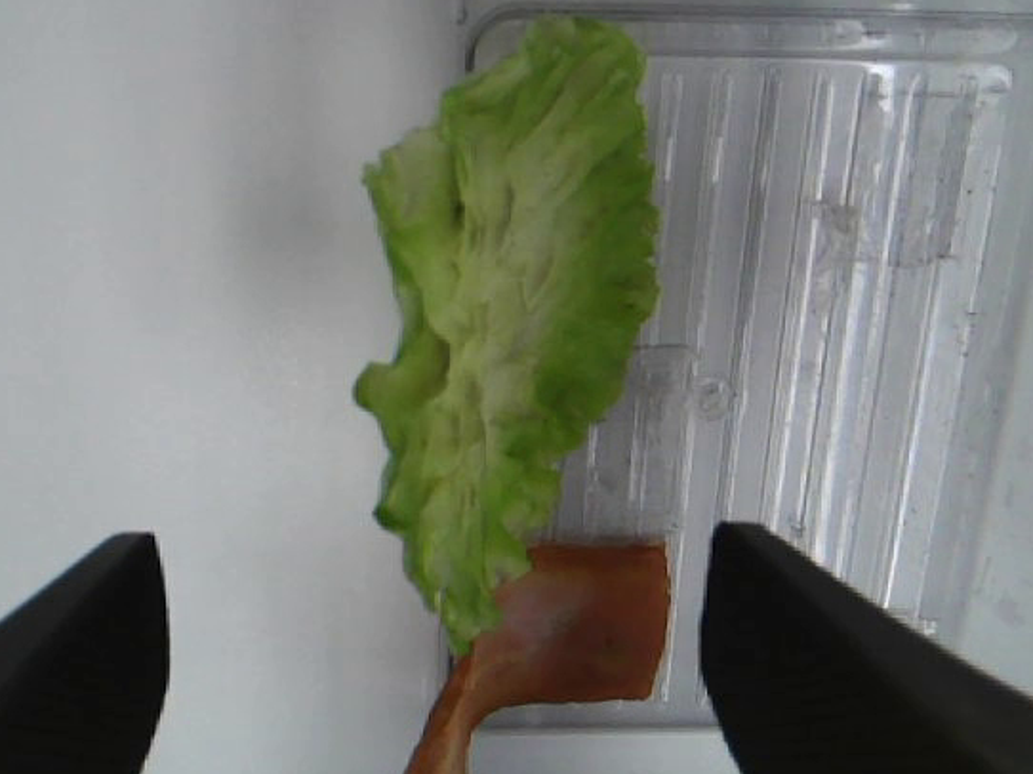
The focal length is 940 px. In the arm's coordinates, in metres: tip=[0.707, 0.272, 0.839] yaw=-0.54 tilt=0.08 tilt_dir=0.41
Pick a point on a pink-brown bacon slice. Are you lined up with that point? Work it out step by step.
Pink-brown bacon slice: pixel (580, 635)
Spot straight below the gripper: (423, 527)
Gap right in the picture ≈ 0.045 m
Gap up in the picture ≈ -0.071 m
Picture right, in the arm's axes = (cos(yaw), sin(yaw)) = (cos(-0.54), sin(-0.54)) = (0.858, -0.514)
Picture up, in the arm's axes = (-sin(yaw), cos(yaw)) = (0.514, 0.858)
Move = gap right * picture right + gap up * picture up = 0.045 * (0.858, -0.514) + (-0.071) * (0.514, 0.858) = (0.002, -0.084) m
New position = tip + move = (0.707, 0.272) + (0.002, -0.084) = (0.709, 0.188) m
Length of the move = sqrt(0.002^2 + (-0.084)^2) = 0.084 m
Lined up (within 0.02 m)? 0.084 >= 0.02, so no
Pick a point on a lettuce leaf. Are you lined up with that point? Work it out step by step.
Lettuce leaf: pixel (517, 216)
Spot straight below the gripper: (423, 527)
Gap right in the picture ≈ 0.020 m
Gap up in the picture ≈ 0.038 m
Picture right, in the arm's axes = (cos(yaw), sin(yaw)) = (cos(-0.54), sin(-0.54)) = (0.858, -0.514)
Picture up, in the arm's axes = (-sin(yaw), cos(yaw)) = (0.514, 0.858)
Move = gap right * picture right + gap up * picture up = 0.020 * (0.858, -0.514) + 0.038 * (0.514, 0.858) = (0.037, 0.022) m
New position = tip + move = (0.707, 0.272) + (0.037, 0.022) = (0.744, 0.294) m
Length of the move = sqrt(0.037^2 + 0.022^2) = 0.043 m
Lined up (within 0.02 m)? 0.043 >= 0.02, so no
